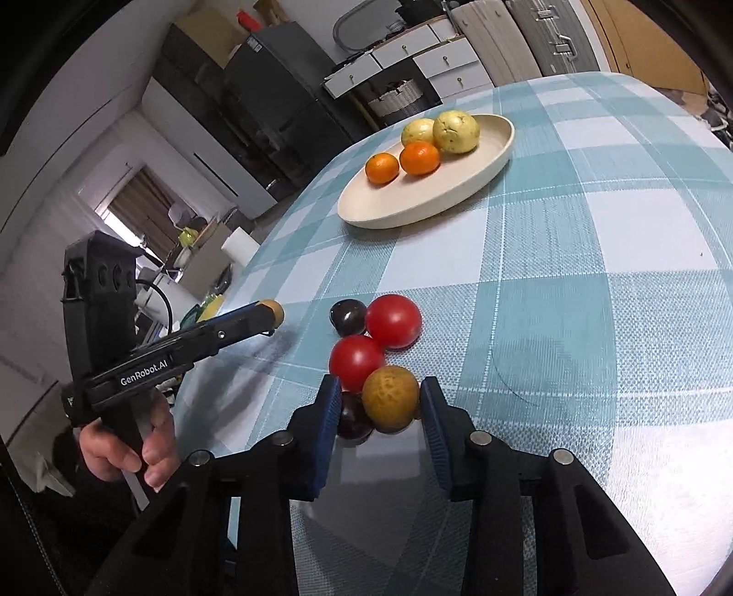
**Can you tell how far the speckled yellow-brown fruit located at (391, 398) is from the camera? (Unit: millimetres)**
Approx. 120 millimetres.

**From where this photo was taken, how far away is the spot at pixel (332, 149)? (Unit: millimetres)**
Approx. 1941 millimetres.

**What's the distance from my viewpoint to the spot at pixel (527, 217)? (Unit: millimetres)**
Approx. 167 millimetres.

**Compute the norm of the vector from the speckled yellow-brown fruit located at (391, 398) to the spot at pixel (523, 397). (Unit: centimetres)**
Approx. 6.0 centimetres.

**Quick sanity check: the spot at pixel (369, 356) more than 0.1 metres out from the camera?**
Yes.

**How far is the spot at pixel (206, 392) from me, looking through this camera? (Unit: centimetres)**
Approx. 29.5 centimetres.

